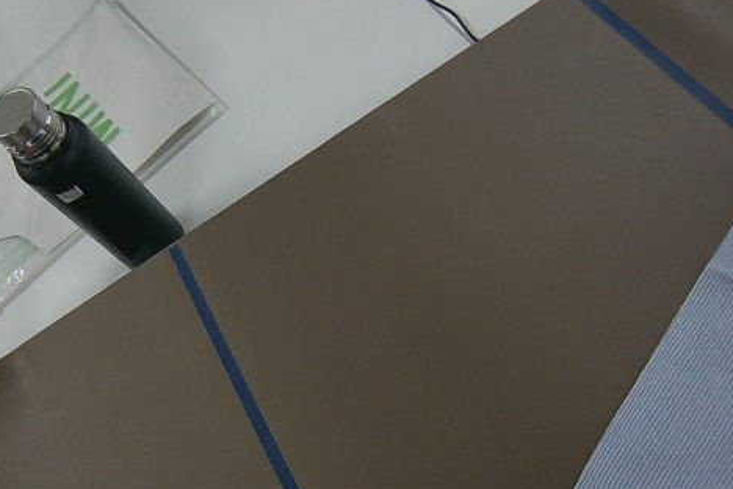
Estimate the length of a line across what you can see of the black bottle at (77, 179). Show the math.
Real size ≈ 7.0 cm
Edge pixels: (52, 205), (109, 148)
Size in pixels = √((109 - 52)² + (205 - 148)²) = 81 px
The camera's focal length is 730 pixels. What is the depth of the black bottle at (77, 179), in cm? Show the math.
Distance = focal length · real size / size in pixels = 730 · 7.0 / 81 = 63.1 cm
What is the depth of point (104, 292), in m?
0.633
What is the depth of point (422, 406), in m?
0.505
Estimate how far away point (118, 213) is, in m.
0.652
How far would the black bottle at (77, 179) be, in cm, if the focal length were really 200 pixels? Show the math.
Distance = focal length · real size / size in pixels = 200 · 7.0 / 81 = 17.3 cm
